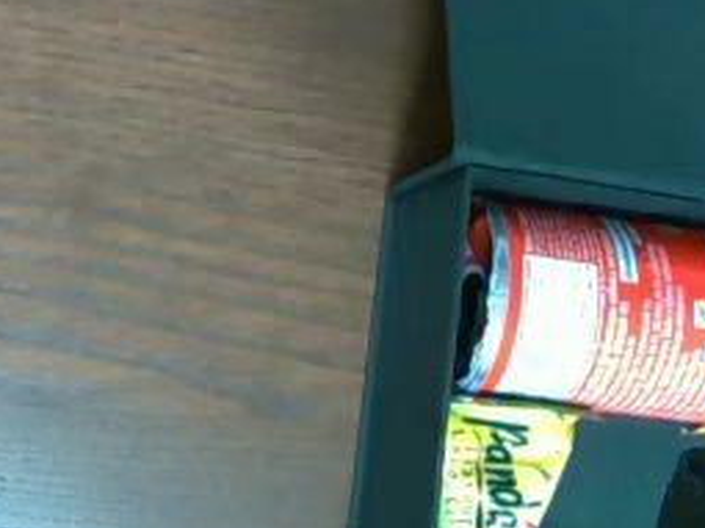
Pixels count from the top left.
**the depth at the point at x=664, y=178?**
approximately 0.276 meters

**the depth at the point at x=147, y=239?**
approximately 0.322 meters

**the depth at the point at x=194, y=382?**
approximately 0.324 meters

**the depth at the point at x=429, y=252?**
approximately 0.287 meters

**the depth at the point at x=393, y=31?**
approximately 0.343 meters

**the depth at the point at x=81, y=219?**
approximately 0.317 meters

